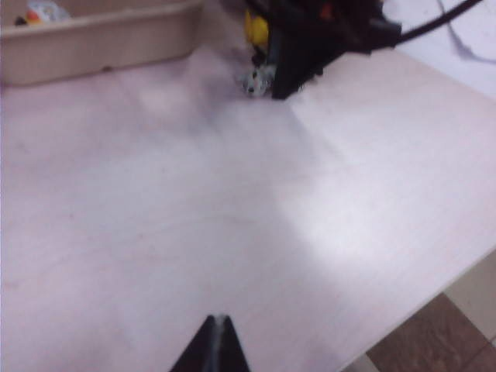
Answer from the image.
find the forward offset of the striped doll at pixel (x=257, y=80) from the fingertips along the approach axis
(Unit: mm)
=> 189mm
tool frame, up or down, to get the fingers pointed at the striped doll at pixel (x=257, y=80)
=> Up
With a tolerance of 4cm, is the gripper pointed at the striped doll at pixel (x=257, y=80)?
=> Yes
